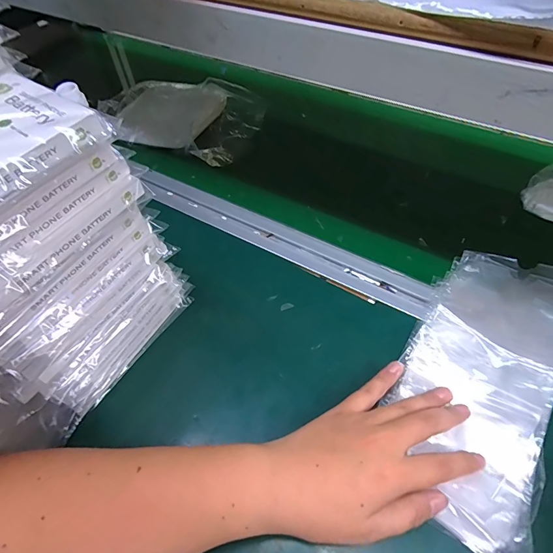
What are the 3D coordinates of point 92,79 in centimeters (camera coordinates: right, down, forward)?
(-46.4, -49.7, 96.4)

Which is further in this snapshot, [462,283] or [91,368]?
[462,283]

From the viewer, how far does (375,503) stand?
0.772ft

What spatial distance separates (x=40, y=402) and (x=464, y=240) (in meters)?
0.42

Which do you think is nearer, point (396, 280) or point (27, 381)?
point (27, 381)

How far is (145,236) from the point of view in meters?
0.29

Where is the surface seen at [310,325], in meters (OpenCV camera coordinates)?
(0.032, 0.047, 0.368)

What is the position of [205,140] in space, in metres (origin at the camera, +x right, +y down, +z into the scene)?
(-0.102, -0.196, 0.550)

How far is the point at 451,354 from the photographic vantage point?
12.74 inches

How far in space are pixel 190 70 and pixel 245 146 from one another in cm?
27.6

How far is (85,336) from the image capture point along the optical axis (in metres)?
0.28

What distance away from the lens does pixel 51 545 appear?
21.8 cm

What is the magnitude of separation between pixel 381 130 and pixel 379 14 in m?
0.33

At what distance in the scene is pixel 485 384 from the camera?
12.21 inches

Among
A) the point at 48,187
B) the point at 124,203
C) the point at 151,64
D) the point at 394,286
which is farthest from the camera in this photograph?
the point at 151,64

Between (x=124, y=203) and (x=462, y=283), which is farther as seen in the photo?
(x=462, y=283)

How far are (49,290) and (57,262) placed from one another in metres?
0.03

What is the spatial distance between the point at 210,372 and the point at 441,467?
196mm

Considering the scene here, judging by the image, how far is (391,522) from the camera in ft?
0.79

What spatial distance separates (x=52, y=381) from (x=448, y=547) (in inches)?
11.64

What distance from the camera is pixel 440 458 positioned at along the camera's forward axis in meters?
0.26

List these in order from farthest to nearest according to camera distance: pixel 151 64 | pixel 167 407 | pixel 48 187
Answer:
1. pixel 151 64
2. pixel 167 407
3. pixel 48 187

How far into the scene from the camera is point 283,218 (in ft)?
1.52
